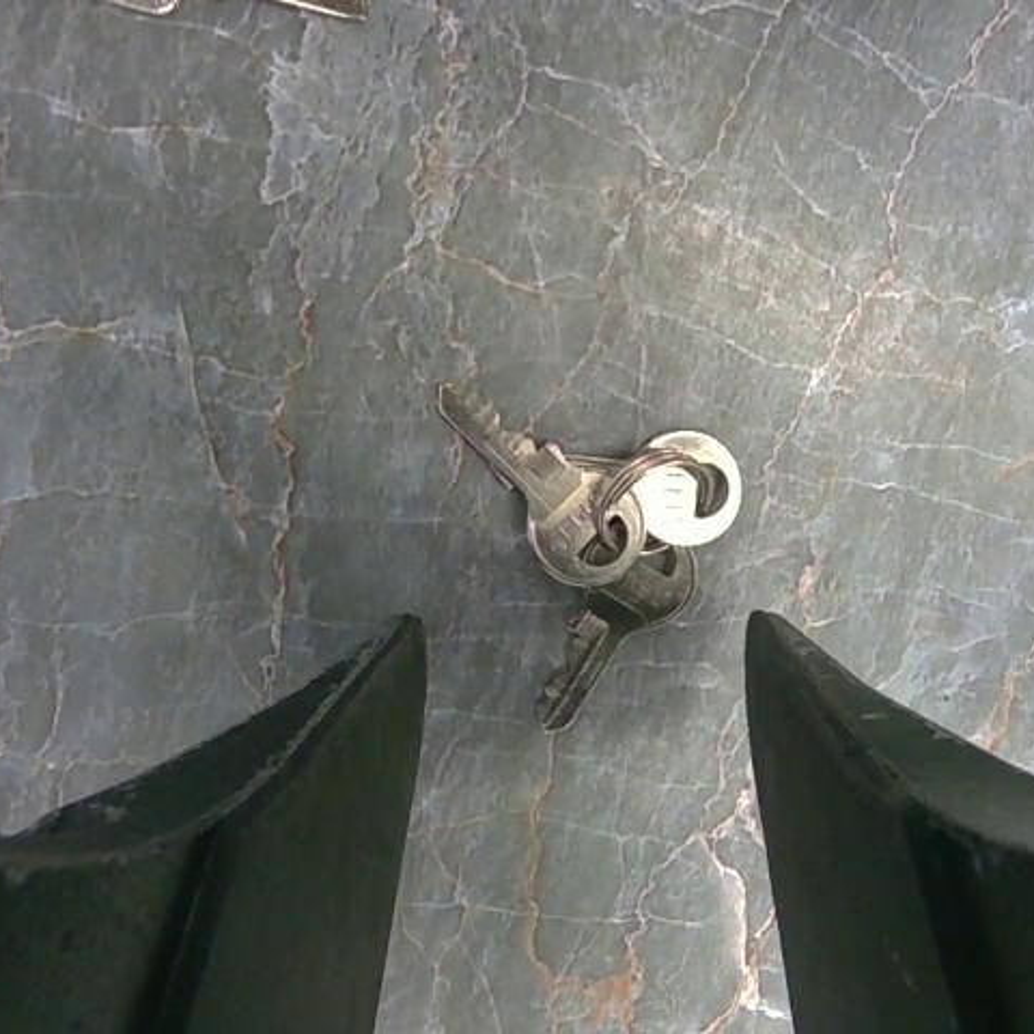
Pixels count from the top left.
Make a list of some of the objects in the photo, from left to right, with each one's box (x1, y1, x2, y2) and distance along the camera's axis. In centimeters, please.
silver metal object: [439, 383, 646, 588], 15.3 cm
silver metal object: [534, 547, 698, 732], 15.7 cm
silver metal object: [564, 450, 696, 556], 15.2 cm
silver key ring: [592, 448, 713, 547], 15.2 cm
silver metal object: [631, 431, 741, 547], 15.4 cm

